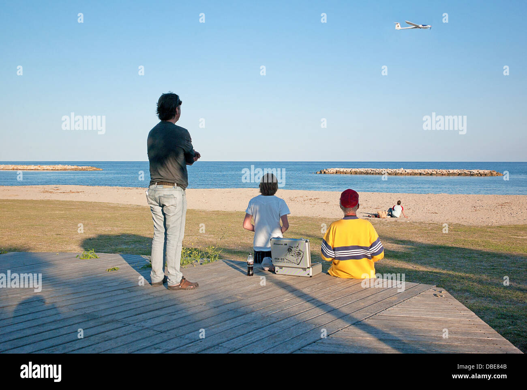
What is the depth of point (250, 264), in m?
5.539
